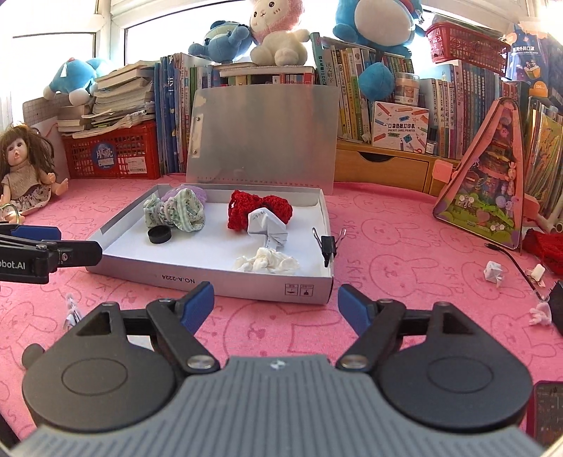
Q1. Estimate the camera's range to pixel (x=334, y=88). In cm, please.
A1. 45.5 cm

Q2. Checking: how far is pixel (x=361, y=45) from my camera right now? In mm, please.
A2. 458 mm

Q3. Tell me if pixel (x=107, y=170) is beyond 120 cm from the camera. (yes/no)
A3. no

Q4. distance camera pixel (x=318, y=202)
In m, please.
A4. 0.428 m

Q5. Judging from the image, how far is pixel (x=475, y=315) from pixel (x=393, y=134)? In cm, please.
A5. 38.3 cm

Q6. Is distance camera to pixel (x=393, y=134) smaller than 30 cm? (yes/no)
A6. no

